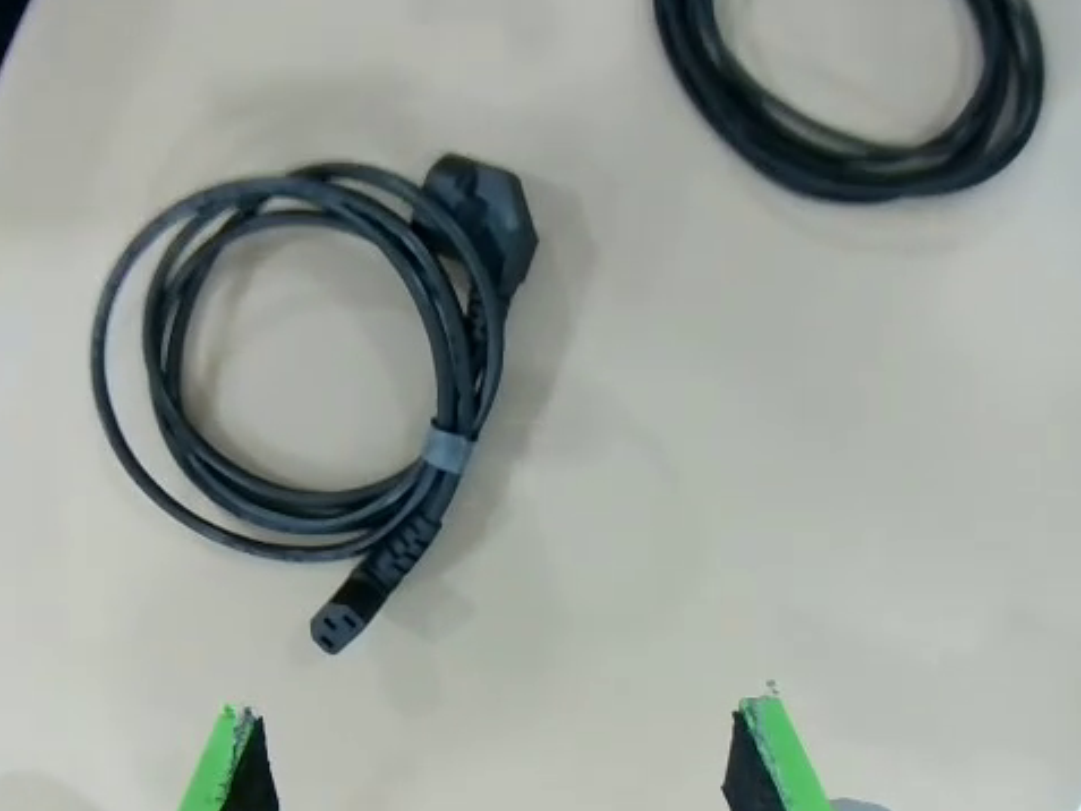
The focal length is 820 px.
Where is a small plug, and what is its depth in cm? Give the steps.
Pixel: (481, 195)
Endpoints: (467, 234), (522, 193)
Span in pixels = sqrt((522 - 467)^2 + (234 - 193)^2) = 69 px
Actual span: about 2.3 cm
Depth = focal length * actual span / span in pixels = 820 * 2.3 / 69 = 27.3 cm
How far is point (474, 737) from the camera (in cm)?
31.9
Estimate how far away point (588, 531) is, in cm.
30.0
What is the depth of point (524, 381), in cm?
29.6
